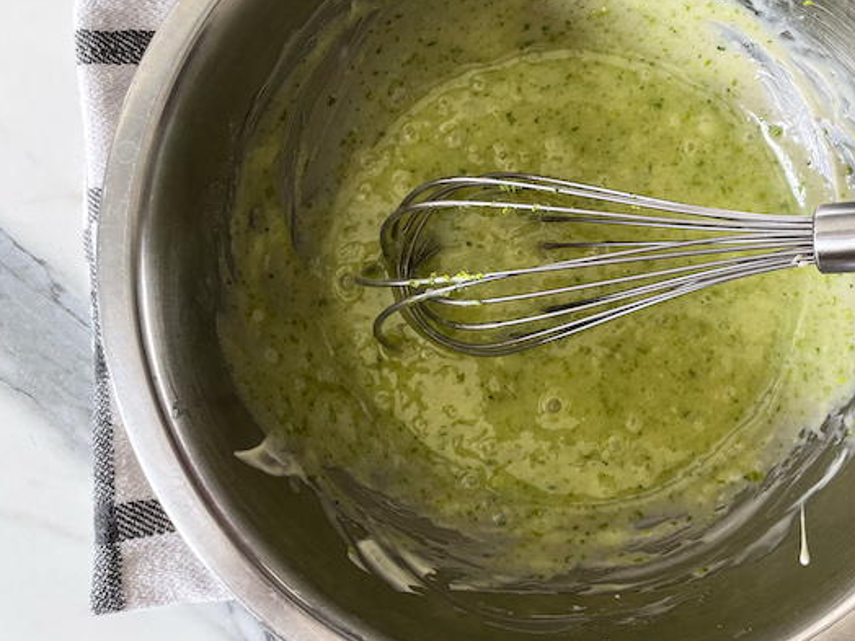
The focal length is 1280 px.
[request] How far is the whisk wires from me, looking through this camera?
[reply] 44.9 cm
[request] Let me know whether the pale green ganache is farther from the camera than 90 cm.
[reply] No
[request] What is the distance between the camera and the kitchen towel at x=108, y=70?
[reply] 41.4 cm
